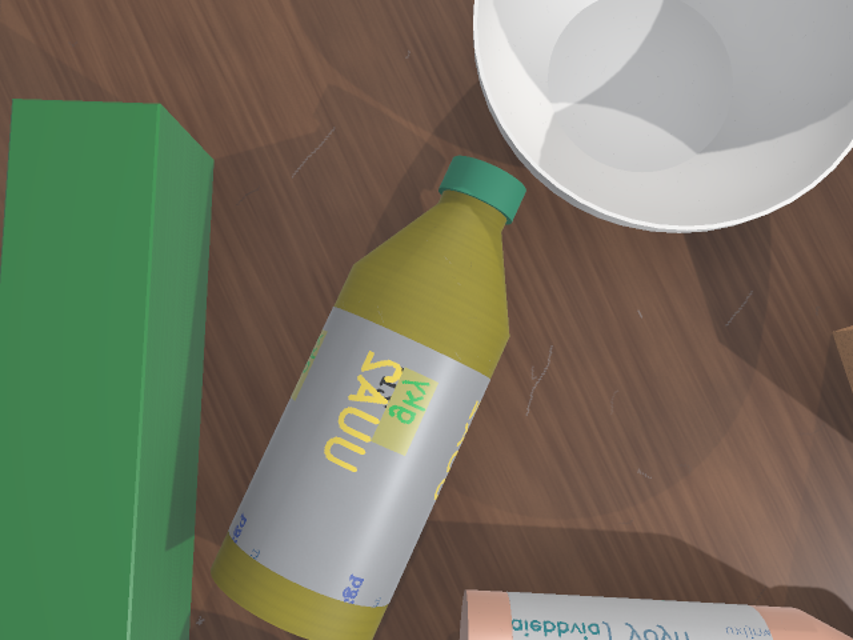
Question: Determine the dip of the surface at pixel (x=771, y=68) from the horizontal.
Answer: ~46°

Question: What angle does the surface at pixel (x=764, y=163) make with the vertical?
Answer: ~37°

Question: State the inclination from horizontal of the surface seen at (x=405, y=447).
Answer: ~26°

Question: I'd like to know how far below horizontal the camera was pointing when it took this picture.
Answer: ~86°

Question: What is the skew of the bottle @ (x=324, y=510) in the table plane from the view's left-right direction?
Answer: ~65°

